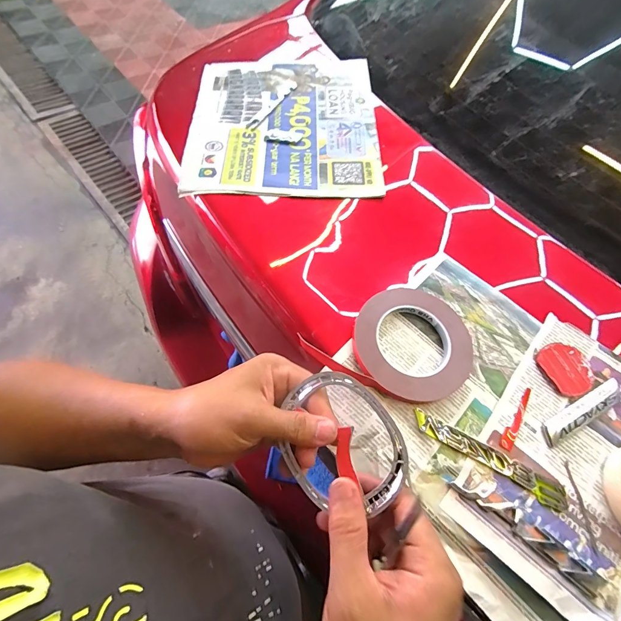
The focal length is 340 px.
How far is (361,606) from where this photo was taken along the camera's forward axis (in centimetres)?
18.0

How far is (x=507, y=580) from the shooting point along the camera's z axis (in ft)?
0.915

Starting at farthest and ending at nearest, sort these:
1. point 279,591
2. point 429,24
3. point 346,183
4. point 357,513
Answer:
point 429,24, point 346,183, point 279,591, point 357,513

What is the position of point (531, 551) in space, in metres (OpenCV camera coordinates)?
(0.188, 0.206, 0.282)

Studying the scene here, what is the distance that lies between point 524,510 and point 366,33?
761 mm

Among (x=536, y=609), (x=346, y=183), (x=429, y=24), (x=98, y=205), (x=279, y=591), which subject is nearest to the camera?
(x=536, y=609)

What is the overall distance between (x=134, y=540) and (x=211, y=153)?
461 mm

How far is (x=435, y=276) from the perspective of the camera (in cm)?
41.0

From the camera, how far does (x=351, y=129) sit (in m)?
0.520

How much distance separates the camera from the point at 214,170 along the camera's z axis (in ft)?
1.540

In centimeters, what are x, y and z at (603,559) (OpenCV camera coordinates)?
(25.6, 21.7, 28.7)

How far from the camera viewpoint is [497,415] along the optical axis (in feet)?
1.101

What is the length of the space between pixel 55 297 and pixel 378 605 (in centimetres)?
193.2

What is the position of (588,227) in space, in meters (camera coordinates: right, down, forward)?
(0.372, -0.111, 0.444)

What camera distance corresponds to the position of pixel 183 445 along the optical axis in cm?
24.9

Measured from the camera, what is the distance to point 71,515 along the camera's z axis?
0.227 meters

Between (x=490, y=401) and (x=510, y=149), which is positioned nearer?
(x=490, y=401)

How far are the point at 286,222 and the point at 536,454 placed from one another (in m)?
0.371

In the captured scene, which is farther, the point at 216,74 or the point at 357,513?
the point at 216,74

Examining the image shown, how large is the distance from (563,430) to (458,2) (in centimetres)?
66.7

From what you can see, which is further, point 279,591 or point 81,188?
point 81,188

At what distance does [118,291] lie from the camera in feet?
5.500

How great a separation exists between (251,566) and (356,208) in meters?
0.415
